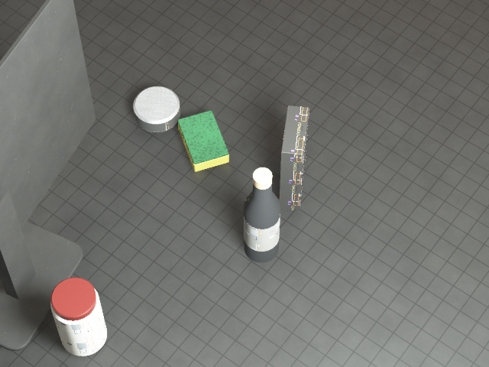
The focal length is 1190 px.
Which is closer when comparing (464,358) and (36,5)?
(464,358)

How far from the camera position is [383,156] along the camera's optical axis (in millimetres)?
2147

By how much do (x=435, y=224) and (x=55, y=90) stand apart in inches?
27.49

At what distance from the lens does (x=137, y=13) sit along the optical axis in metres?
2.326

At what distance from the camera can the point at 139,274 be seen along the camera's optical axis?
2.022 m

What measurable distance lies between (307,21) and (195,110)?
30.1cm

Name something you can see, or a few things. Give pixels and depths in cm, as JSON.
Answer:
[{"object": "box", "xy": [293, 157], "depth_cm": 194.4}, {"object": "bottle", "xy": [261, 219], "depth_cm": 191.1}]

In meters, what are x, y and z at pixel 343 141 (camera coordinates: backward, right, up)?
(-2.164, 0.180, 0.076)

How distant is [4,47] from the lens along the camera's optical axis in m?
2.283

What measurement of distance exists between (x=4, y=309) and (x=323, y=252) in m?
0.547

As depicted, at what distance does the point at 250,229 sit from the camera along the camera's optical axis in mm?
1950

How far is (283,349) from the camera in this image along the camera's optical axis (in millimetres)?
1947

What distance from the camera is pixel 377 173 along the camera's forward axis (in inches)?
83.73

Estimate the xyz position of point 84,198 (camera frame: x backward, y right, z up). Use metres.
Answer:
(-2.102, -0.283, -0.026)

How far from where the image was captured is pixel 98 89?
222.8 cm

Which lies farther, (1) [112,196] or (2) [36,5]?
(2) [36,5]

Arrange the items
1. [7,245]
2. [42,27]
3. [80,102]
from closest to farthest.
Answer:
1. [42,27]
2. [7,245]
3. [80,102]

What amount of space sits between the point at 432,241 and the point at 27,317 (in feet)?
2.299
